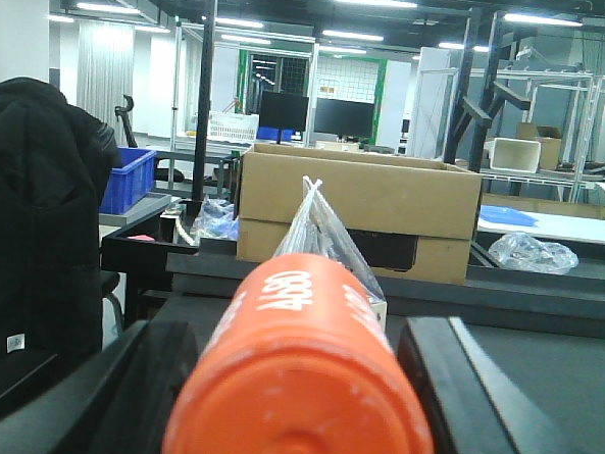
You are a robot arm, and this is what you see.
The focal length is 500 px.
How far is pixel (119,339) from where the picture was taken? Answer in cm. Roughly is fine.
Roughly 10 centimetres from the viewpoint.
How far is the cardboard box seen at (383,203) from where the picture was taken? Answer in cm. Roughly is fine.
Roughly 95 centimetres from the viewpoint.
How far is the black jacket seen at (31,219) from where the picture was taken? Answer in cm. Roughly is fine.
Roughly 94 centimetres from the viewpoint.
